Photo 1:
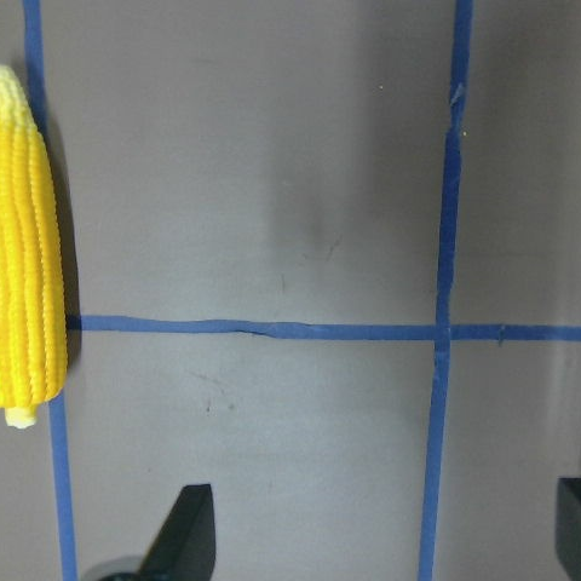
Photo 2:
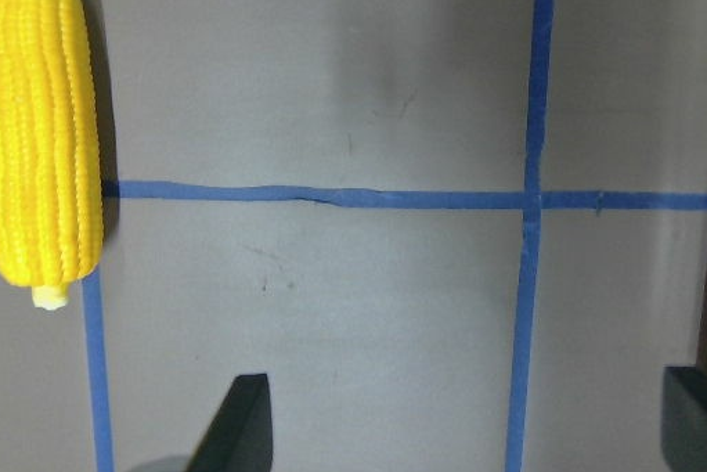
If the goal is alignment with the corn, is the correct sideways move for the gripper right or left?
left
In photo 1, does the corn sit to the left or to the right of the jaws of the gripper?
left
